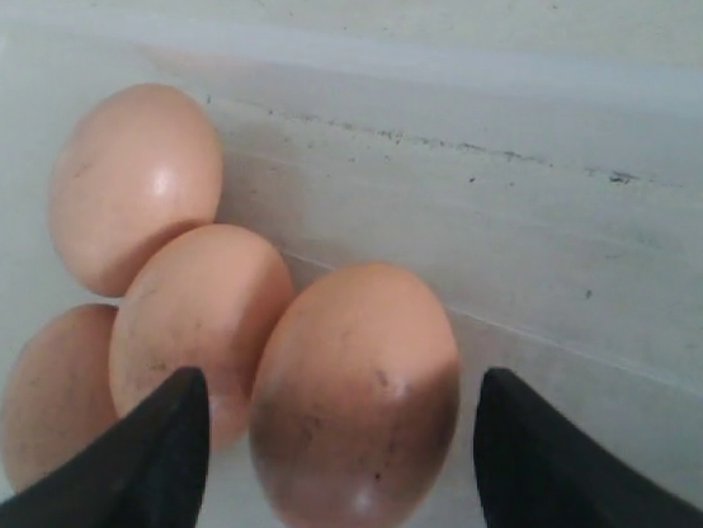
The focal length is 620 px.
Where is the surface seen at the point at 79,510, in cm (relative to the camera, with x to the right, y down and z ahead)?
(-3.1, 2.8, 7.2)

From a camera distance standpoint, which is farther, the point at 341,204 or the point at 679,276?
the point at 341,204

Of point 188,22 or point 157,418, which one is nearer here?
point 157,418

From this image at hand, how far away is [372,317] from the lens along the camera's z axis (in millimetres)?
119

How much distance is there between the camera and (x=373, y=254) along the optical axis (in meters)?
0.164

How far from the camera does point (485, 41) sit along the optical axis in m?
0.152

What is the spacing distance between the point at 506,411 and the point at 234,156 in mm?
119

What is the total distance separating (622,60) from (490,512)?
98 millimetres

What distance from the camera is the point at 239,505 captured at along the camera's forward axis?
18.0cm

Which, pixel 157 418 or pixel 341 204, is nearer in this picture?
pixel 157 418

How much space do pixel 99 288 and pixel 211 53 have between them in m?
0.081

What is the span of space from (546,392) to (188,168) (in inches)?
3.95

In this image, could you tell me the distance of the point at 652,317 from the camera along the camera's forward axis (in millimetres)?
132

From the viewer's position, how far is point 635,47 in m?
0.136

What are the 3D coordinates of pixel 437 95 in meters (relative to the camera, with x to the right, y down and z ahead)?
(0.022, -0.043, 0.157)

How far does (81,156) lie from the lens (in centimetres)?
15.2

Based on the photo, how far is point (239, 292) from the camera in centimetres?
13.8
